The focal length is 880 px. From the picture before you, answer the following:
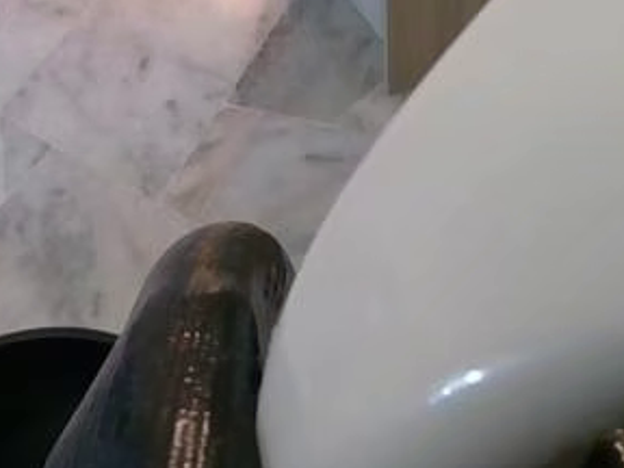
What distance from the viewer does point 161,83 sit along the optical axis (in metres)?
1.241

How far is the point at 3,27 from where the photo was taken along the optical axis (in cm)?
136.9

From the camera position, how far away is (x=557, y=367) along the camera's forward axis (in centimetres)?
6.5

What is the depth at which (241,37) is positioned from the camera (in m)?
1.287

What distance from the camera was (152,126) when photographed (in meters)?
1.183

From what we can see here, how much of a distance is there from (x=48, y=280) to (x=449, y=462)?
3.331ft

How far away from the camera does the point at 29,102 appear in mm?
1243

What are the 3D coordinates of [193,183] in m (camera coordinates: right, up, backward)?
(-0.150, 0.065, -1.109)

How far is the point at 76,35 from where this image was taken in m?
1.332

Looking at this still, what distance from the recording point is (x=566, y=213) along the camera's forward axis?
6.5 cm

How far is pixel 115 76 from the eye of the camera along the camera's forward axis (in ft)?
4.127

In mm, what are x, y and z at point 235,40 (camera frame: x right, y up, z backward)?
(-112, 281, -1284)

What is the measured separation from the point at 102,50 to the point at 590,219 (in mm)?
1309

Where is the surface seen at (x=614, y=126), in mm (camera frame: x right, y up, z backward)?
(22, 8, -65)
